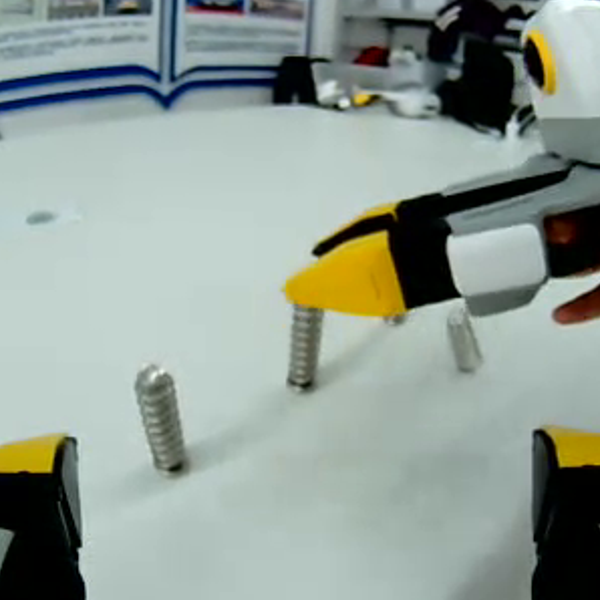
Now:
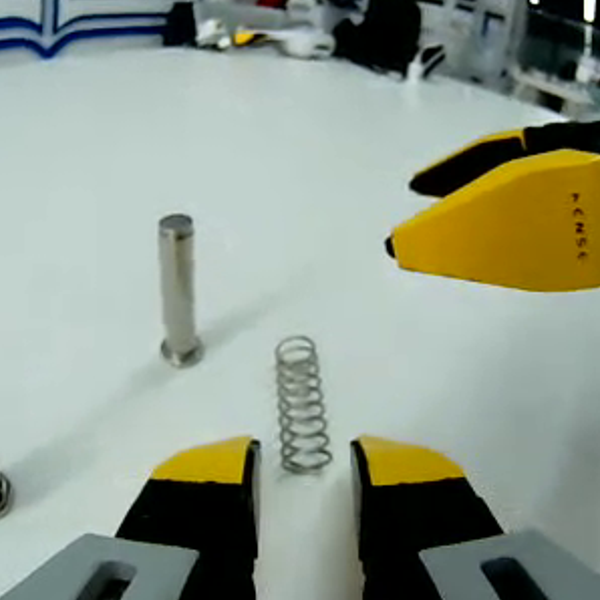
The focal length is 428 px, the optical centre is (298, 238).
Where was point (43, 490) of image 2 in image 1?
[332, 378]
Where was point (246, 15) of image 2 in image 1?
[357, 74]
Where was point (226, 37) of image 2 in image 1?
[345, 98]
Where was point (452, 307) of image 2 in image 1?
[538, 303]
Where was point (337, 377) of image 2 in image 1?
[476, 332]
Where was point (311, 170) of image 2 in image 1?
hidden
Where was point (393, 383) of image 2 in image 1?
[506, 337]
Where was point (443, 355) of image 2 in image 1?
[533, 326]
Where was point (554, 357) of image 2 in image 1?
out of view
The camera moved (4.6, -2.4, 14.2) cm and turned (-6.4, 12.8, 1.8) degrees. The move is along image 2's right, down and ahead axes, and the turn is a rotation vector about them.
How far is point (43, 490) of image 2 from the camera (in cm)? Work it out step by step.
In image 1: (332, 378)
Lens distortion: too large to triangulate
Depth by eye ≈ 9.6 cm
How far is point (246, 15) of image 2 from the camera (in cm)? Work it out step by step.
In image 1: (357, 74)
Lens distortion: too large to triangulate
Depth by eye ≈ 128.3 cm
